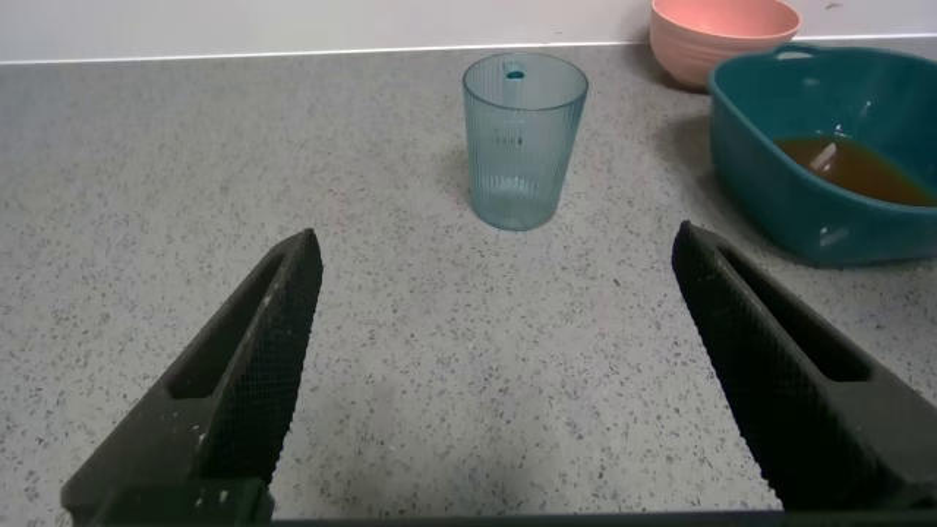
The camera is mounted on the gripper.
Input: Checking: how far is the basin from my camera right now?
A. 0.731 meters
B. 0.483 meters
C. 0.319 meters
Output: C
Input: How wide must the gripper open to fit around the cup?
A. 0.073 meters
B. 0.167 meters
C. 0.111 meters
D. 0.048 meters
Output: A
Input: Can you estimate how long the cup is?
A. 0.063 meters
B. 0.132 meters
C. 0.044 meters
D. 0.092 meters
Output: B
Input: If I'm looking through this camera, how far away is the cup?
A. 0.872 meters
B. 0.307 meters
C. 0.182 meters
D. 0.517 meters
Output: B
